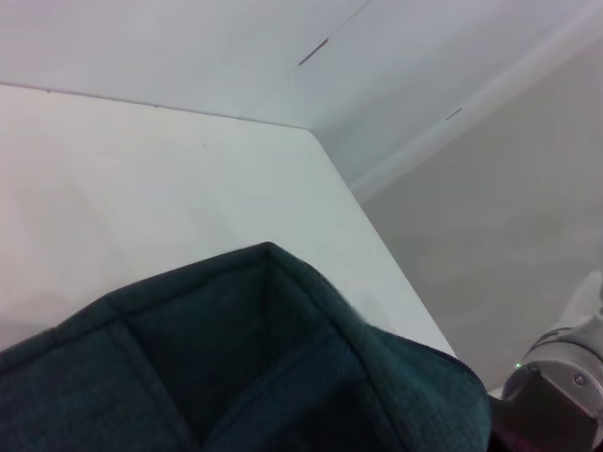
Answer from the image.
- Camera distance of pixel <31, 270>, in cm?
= 37.8
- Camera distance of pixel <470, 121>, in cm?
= 141.0
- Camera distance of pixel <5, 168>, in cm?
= 40.7
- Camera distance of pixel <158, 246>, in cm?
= 48.8
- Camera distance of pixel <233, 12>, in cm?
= 51.2
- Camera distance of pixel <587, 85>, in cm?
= 139.6
